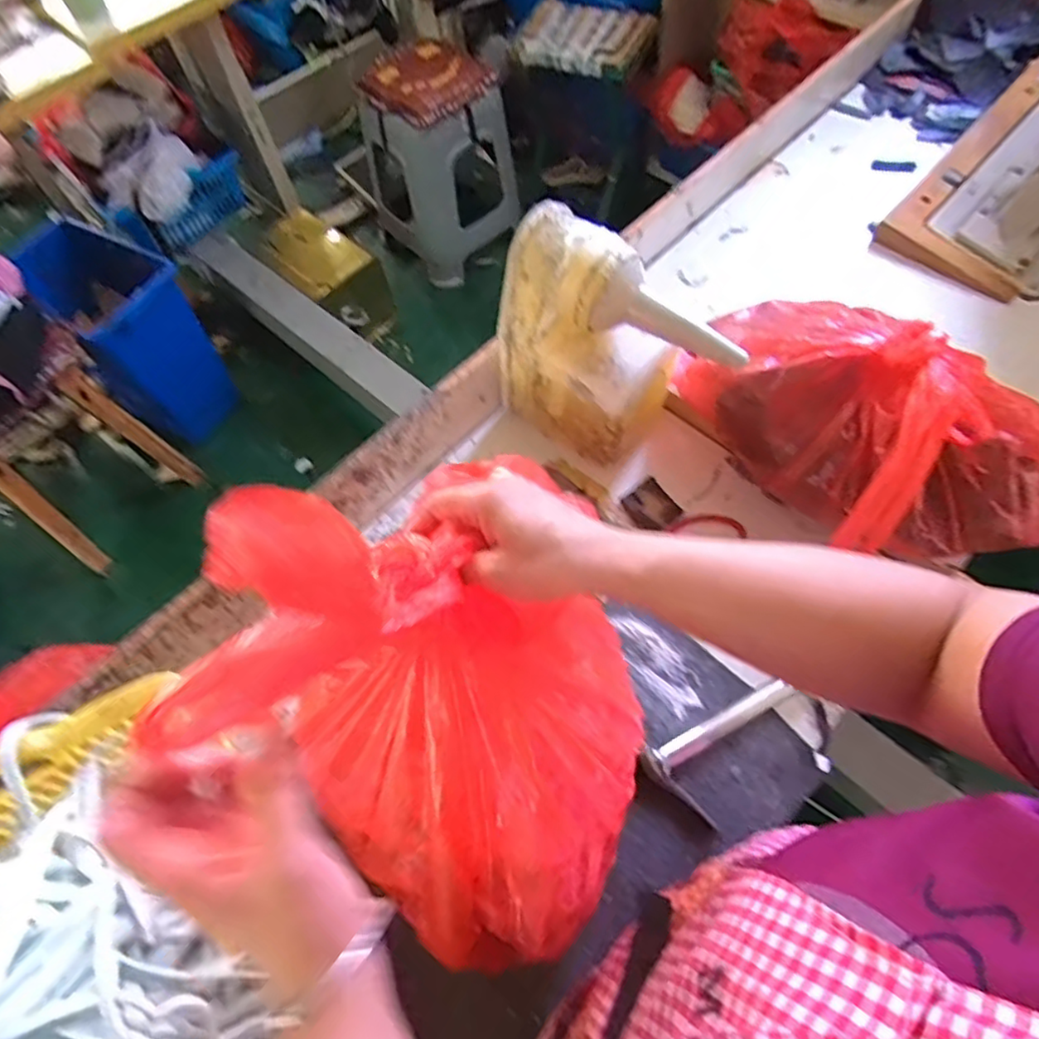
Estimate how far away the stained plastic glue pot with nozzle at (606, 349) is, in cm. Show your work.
Edges: (547, 200), (726, 365)
True span ~ 26.8 cm
Apparent span = sqrt((726 - 547)**2 + (365 - 200)**2) = 243 px
Focal length ~ 630 px
Distance from the camera = focal length * true span / apparent span = 630 * 26.8 / 243 = 69.5 cm
